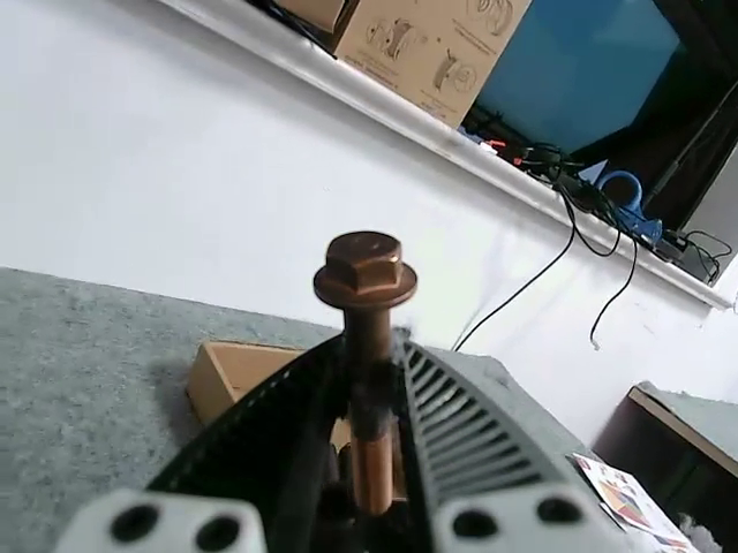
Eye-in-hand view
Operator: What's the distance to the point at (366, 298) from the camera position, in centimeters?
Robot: 11.2 cm
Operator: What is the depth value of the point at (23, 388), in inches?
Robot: 12.6 in
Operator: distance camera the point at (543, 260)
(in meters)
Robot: 0.763 m
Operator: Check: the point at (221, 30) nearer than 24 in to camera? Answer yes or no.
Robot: yes
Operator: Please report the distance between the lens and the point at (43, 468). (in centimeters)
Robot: 27.3 cm
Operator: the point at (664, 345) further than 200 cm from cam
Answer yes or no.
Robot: no
